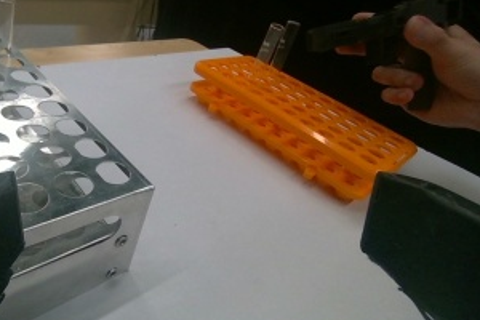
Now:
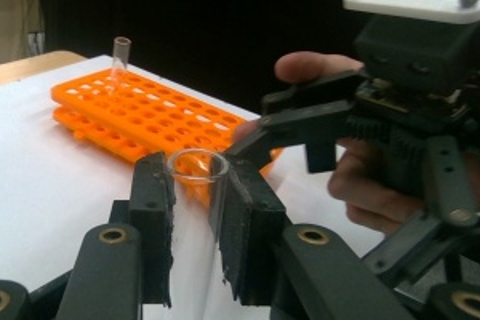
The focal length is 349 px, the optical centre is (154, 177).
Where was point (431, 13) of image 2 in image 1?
out of view
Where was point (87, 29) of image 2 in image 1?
[196, 29]
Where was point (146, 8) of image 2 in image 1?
[260, 16]
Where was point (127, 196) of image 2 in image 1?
[254, 166]
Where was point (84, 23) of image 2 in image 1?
[194, 22]
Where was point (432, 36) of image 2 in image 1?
out of view
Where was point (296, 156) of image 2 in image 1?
[418, 170]
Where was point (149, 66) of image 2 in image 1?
hidden
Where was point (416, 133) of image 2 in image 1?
out of view
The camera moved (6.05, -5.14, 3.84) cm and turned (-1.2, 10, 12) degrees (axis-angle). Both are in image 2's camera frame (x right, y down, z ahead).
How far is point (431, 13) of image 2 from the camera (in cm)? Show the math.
In image 1: out of view, so can't triangulate
Depth ≈ 14.6 cm
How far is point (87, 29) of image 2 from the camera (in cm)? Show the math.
In image 1: (196, 29)
Lens distortion: small
With the camera's turn undone = (196, 29) rotated by (1.2, -10, -12) degrees = (103, 21)
Disparity in x = 103 - 87 = 16 px
Pixels from centre = 103 - 154 = -51 px
Depth = (focal length × move right - pixels from centre × move ahead) / disparity = (349 × 6.05 - (-51) × 3.84) / 16 = (2111.45 - (-195.84)) / 16 = 2307.29 / 16 = 144.2 cm
